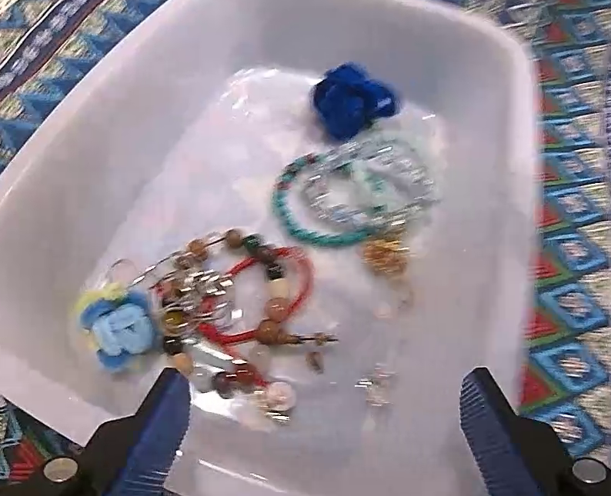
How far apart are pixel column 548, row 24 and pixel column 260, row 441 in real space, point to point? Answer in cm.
36.7 cm.
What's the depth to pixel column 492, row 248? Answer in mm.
176 mm.
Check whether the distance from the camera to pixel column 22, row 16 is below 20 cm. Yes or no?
No.
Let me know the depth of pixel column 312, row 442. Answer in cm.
19.1 cm.
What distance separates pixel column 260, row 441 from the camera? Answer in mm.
189 mm.
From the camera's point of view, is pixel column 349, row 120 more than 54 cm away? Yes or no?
No.
